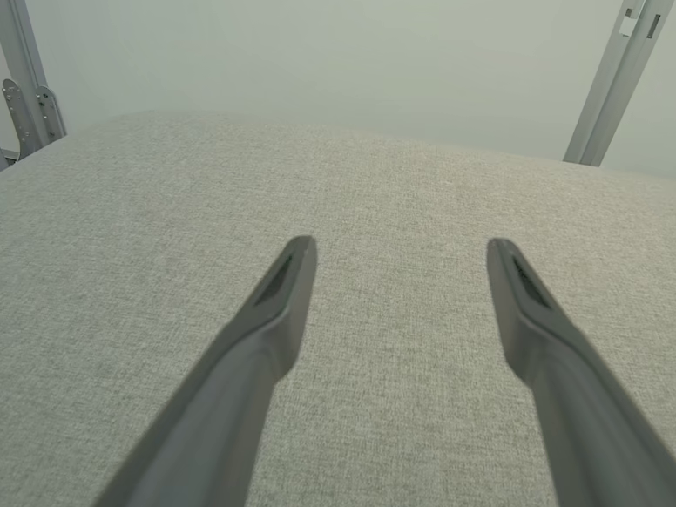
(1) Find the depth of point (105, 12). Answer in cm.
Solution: 72.1
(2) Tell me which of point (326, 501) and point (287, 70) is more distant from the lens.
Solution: point (287, 70)
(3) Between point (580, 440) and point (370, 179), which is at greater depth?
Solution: point (370, 179)
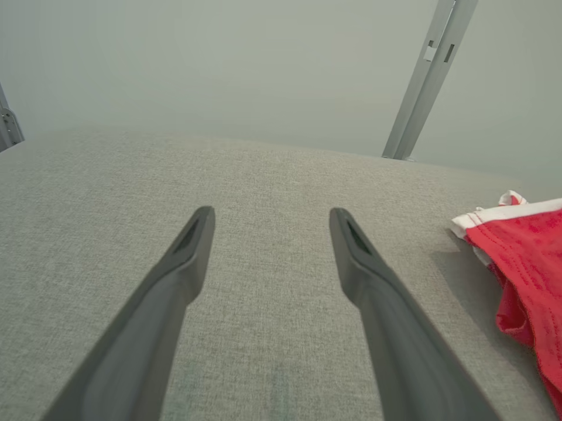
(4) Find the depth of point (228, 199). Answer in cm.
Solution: 27.0
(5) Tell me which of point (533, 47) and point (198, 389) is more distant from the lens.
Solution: point (533, 47)
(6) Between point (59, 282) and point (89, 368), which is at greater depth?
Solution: point (59, 282)
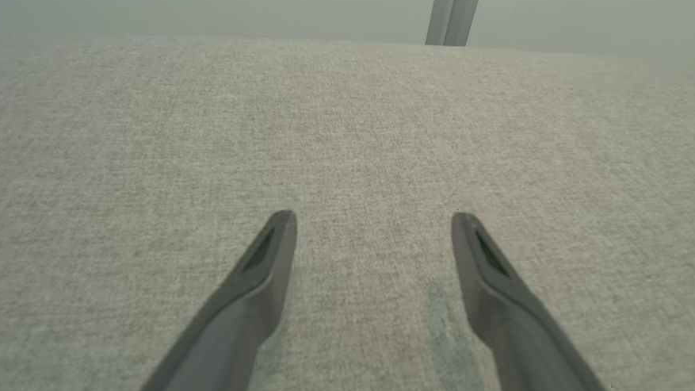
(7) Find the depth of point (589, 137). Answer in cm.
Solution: 19.3
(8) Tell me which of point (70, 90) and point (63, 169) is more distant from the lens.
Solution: point (70, 90)
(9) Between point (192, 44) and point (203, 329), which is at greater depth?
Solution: point (192, 44)
